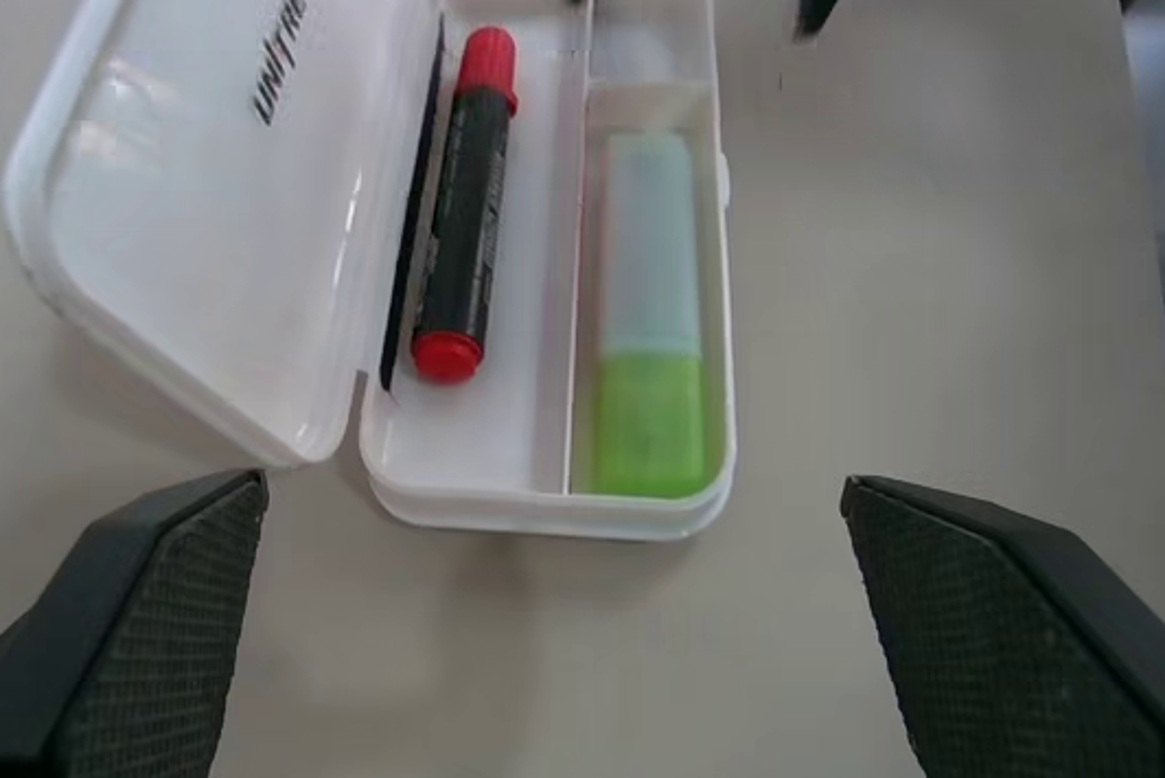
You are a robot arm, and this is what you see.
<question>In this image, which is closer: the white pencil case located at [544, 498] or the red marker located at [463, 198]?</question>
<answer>white pencil case</answer>
